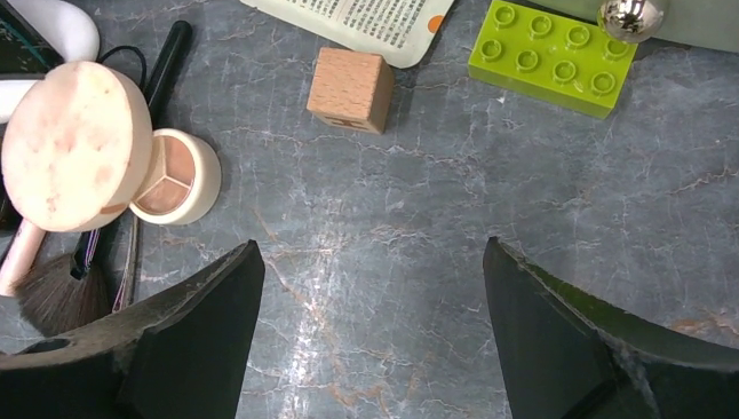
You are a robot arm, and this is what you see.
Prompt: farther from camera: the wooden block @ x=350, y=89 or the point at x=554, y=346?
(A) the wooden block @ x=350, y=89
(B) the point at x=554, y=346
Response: A

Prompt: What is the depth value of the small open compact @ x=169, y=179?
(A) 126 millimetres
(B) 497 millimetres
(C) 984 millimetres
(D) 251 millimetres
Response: D

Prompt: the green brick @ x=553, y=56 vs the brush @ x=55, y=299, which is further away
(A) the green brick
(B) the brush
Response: B

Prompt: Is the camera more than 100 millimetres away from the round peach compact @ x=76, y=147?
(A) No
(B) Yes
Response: B

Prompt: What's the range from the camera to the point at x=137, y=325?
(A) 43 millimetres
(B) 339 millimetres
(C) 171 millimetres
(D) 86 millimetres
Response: D

